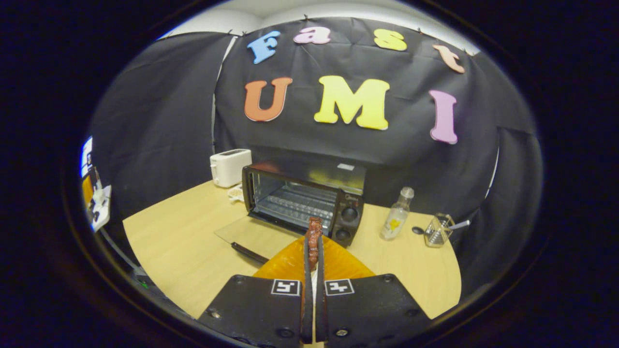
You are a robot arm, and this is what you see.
What distance separates the bottle from the camera?
=> 15.7 inches
Give the depth of the point at column 371, row 104 relative to the camera.
=> 24.4 inches
At which pixel can you see an oven, and how far away, in inches?
=> column 302, row 203, 22.1 inches
In this picture, how far from the camera is the point at column 362, row 147?
=> 27.4 inches
